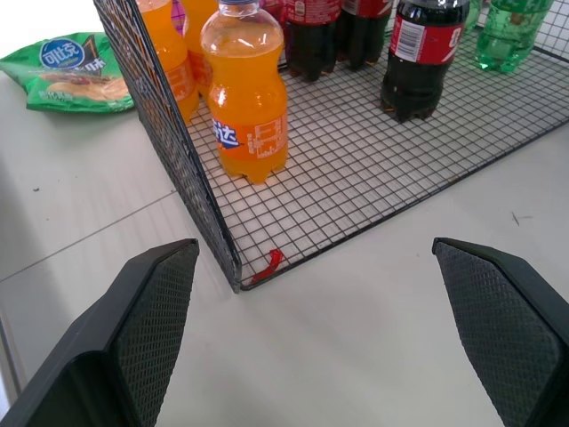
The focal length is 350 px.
Seen from the camera, pixel (338, 335) lies at a depth of 8.6in.
For pixel (462, 148) versus pixel (332, 92), the deeper object is pixel (332, 92).
Looking through the camera, pixel (150, 165) is about 13.4in away.
Of pixel (372, 16) and pixel (292, 292), the one in front from the camera's view is pixel (292, 292).
The scene depth at pixel (461, 76) is 16.4in.
Between pixel (372, 16) and pixel (292, 292), the distance is 12.2in.
Straight-line distance, pixel (150, 165) to pixel (461, 76): 14.6in.
The estimated distance from pixel (338, 335) to pixel (332, 92) is 11.2in.
